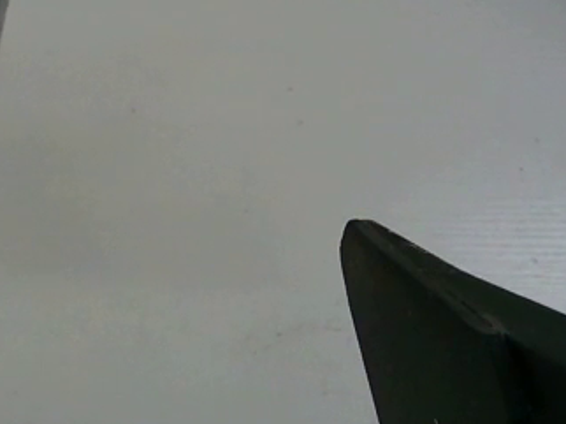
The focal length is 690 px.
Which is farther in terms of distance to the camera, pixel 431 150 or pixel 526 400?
pixel 431 150

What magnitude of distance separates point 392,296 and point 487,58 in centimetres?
32.9

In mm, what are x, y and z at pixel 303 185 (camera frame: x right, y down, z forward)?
(11, -16, 405)

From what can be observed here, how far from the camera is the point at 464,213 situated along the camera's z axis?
39.4cm

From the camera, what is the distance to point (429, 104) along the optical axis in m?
0.415

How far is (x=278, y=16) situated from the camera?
44.0cm

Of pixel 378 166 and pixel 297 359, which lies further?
pixel 378 166

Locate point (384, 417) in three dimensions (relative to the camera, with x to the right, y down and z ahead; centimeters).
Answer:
(1.8, 3.7, 13.3)

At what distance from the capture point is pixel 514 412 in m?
0.088

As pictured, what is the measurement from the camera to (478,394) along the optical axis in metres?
0.097

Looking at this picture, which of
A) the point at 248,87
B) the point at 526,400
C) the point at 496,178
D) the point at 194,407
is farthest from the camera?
the point at 248,87

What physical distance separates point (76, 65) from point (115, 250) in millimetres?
133

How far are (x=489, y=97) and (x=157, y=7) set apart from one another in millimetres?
217

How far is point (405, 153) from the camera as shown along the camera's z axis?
407 mm

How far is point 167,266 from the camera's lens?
1.294 feet

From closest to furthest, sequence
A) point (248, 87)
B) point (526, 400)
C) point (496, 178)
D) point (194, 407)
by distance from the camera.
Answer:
point (526, 400) < point (194, 407) < point (496, 178) < point (248, 87)

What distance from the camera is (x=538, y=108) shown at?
0.411 m

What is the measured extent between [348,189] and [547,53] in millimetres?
142

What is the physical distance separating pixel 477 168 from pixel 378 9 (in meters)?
0.118

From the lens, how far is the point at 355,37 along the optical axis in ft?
1.417

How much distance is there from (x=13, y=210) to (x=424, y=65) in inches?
10.50

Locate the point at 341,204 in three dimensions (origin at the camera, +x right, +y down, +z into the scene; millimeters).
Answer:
(32, -5, 400)

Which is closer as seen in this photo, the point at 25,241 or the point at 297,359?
the point at 297,359
